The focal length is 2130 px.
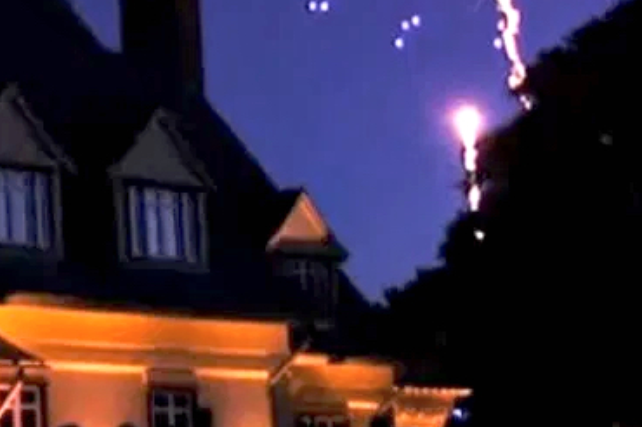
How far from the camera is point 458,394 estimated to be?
34292mm

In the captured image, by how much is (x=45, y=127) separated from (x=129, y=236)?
1858mm

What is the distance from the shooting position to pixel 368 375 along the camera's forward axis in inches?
1257

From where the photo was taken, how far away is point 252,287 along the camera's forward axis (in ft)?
95.4

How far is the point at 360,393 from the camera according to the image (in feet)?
104

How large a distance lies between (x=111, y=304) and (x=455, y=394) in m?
9.12

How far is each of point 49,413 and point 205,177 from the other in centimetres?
438

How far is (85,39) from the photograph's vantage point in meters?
31.0

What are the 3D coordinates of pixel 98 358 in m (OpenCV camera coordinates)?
(-2.81, 1.82, 26.85)

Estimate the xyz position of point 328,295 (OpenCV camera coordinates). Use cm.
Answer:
(11, 120, 3100)

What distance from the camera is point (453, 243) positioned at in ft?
129

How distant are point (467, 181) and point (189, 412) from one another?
30.3ft

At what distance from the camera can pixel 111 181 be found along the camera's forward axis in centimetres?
2794

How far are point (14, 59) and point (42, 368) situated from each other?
5.13 meters

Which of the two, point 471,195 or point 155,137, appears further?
point 471,195

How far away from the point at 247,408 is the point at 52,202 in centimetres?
405

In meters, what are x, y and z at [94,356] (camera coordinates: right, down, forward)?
(-2.84, 1.80, 26.80)

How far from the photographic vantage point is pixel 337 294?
31973 millimetres

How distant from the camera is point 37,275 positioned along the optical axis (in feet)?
86.6
